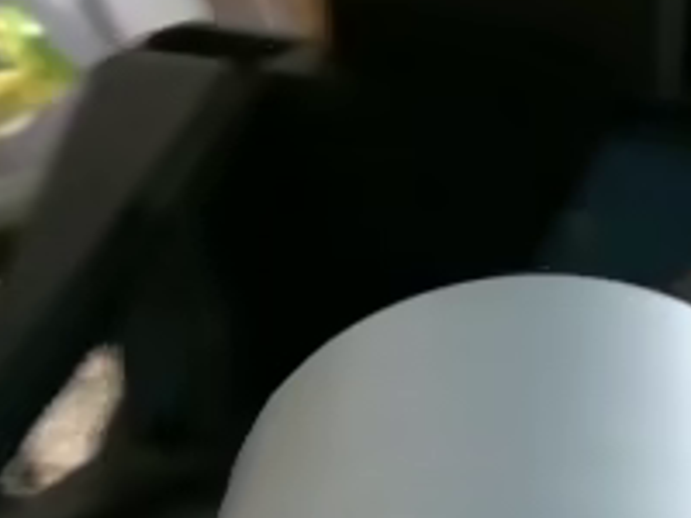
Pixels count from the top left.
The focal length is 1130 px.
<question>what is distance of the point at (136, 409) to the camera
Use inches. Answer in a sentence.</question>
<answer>The point at (136, 409) sits 6.0 in from the camera.</answer>
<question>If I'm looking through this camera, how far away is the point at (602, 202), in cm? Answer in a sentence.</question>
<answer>The point at (602, 202) sits 13.0 cm from the camera.</answer>
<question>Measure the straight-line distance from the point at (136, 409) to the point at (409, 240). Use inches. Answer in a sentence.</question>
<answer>A straight line from the point at (136, 409) to the point at (409, 240) would be 1.7 in long.</answer>
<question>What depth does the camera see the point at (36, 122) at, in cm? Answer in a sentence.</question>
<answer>From where the picture was taken, the point at (36, 122) is about 53.0 cm away.</answer>
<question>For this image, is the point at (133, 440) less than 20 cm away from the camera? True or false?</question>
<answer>true</answer>
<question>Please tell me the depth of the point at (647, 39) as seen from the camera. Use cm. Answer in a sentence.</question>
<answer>From the lens, the point at (647, 39) is about 14.6 cm away.</answer>
